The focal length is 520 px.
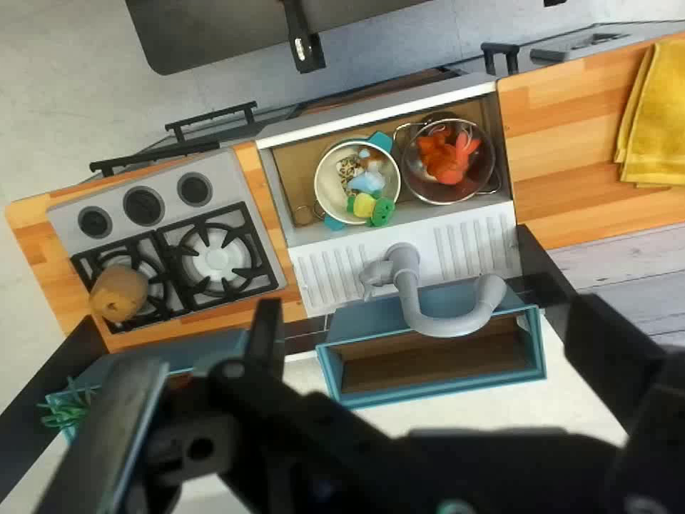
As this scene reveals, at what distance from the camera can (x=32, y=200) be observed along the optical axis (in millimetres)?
770

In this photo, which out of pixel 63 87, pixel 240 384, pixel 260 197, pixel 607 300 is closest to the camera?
pixel 240 384

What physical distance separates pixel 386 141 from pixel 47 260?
1.796ft

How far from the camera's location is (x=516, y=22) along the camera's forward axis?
1.158 metres

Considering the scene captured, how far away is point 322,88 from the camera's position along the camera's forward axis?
1237mm

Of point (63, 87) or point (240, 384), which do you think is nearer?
point (240, 384)

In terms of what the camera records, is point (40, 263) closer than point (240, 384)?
No

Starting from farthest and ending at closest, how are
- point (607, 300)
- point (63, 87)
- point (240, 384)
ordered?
point (63, 87)
point (607, 300)
point (240, 384)

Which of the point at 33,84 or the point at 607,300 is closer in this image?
the point at 607,300

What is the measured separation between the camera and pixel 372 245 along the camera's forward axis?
76.1 centimetres

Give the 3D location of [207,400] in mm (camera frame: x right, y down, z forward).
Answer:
(-28, 30, 111)

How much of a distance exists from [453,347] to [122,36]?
3.408 ft

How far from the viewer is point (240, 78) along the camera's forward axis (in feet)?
4.064

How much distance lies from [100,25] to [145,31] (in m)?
0.831

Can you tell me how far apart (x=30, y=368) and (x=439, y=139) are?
1.491 m

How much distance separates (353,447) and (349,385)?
67.9cm

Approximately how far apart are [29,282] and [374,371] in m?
1.198

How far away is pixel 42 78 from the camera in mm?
1266

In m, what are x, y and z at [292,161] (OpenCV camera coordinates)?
(-0.077, -0.146, 0.803)

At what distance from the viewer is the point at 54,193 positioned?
77.6 cm

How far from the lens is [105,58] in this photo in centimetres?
123.9

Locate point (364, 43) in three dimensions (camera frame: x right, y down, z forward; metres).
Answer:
(0.051, -0.487, 1.193)

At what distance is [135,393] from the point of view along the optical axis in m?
0.100
